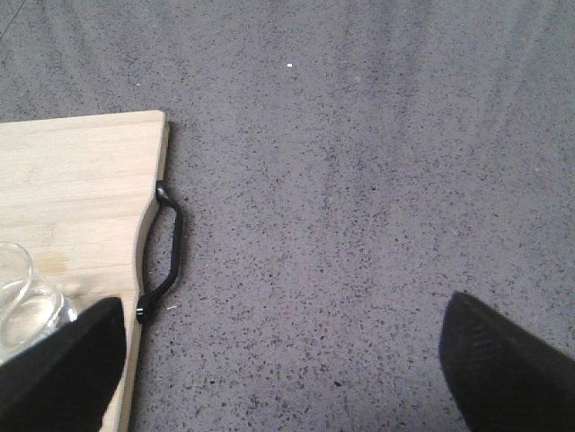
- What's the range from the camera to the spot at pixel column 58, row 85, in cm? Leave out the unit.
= 44.4
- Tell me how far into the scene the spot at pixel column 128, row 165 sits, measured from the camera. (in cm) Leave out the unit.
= 34.6
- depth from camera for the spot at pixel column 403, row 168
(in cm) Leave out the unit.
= 35.4
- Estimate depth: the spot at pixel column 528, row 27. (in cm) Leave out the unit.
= 47.5
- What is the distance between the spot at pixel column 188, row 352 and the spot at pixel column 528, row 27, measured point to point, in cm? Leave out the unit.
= 47.1
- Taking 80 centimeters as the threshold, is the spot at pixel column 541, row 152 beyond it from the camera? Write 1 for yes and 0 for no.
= 0
